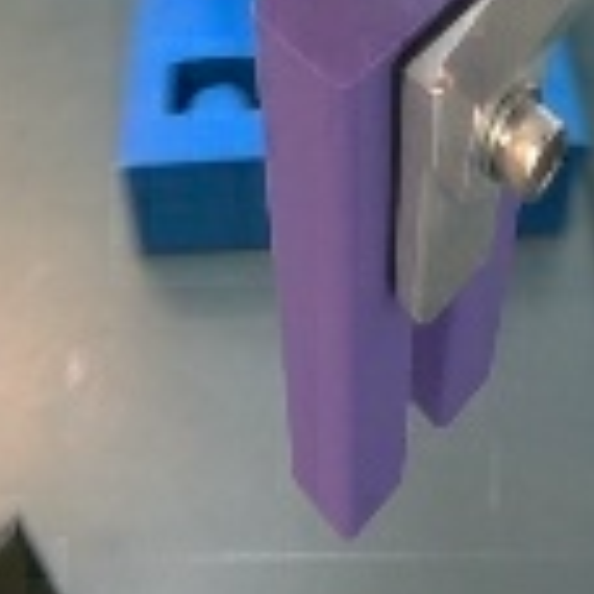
So which is further, the board at <190, 169> or the point at <445, 580>? the board at <190, 169>
Depth to the point at <132, 174>, please. 40.6 centimetres
Who is nearer to the camera, the point at <398, 80> or the point at <65, 409>? the point at <398, 80>
